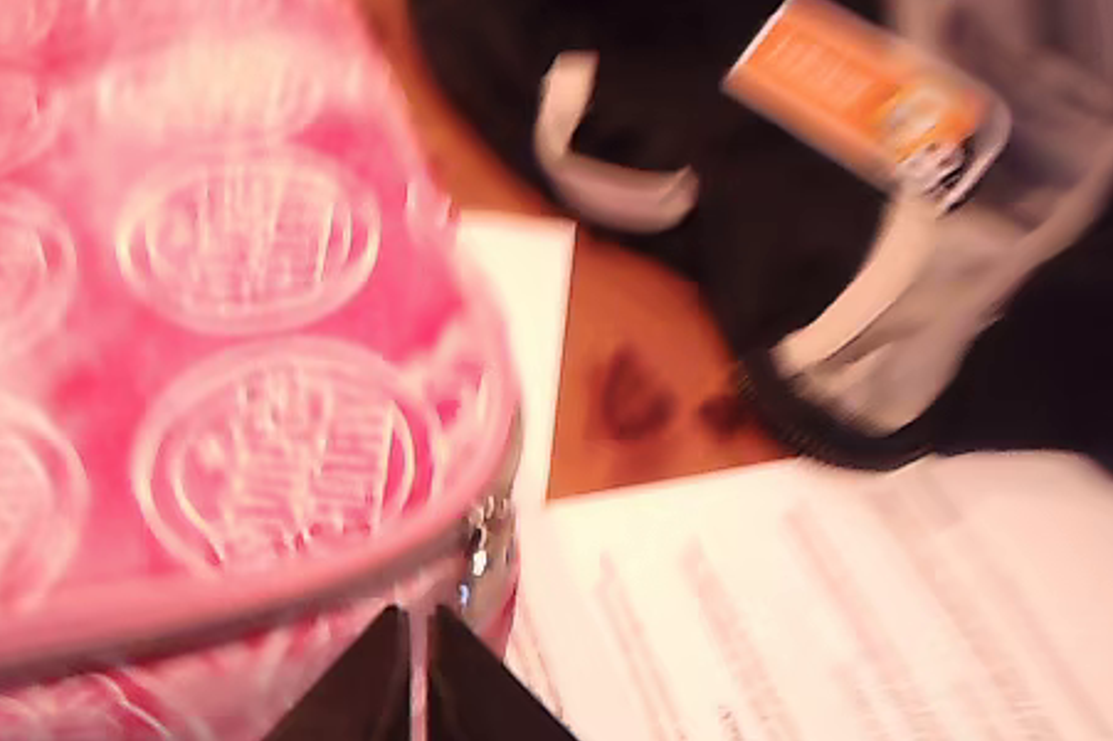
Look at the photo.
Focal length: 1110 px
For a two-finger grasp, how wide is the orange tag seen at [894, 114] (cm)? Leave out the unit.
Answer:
4.6
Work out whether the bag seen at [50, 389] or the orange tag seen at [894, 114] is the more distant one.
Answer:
orange tag
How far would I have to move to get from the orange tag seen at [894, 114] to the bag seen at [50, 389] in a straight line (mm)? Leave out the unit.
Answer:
315
